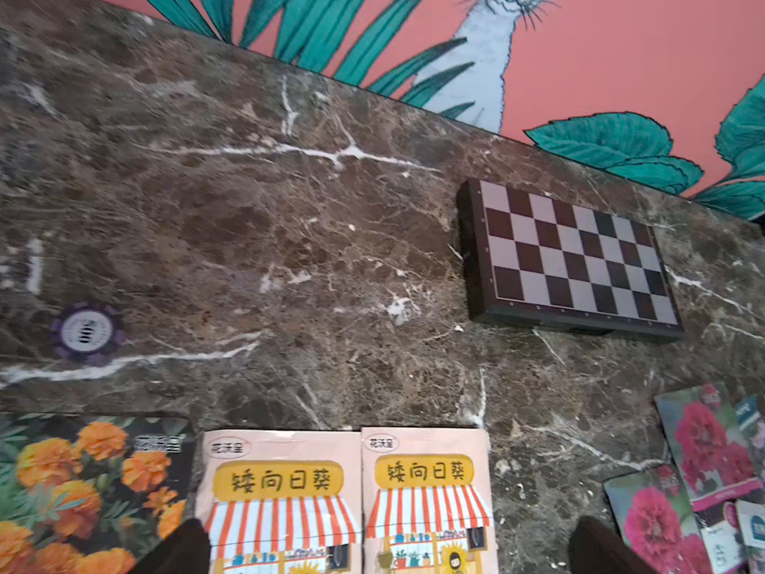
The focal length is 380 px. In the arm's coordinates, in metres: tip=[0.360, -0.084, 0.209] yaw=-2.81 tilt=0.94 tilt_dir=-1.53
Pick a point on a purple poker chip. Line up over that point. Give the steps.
Purple poker chip: at (88, 332)
Where the gripper would land: (285, 514)
Error right in the image ~ -0.141 m
Error up in the image ~ 0.104 m
Image right, in the arm's axes = (cos(yaw), sin(yaw)) = (cos(-2.81), sin(-2.81)) = (-0.946, -0.326)
Image up, in the arm's axes = (-sin(yaw), cos(yaw)) = (0.326, -0.946)
Move = error right * image right + error up * image up = -0.141 * (-0.946, -0.326) + 0.104 * (0.326, -0.946) = (0.167, -0.052) m
New position = tip + move = (0.360, -0.084) + (0.167, -0.052) = (0.527, -0.136) m
Distance to move = sqrt(0.167**2 + (-0.052)**2) = 0.175 m
Lined up before moving (within 0.02 m)? 0.175 >= 0.02, so no
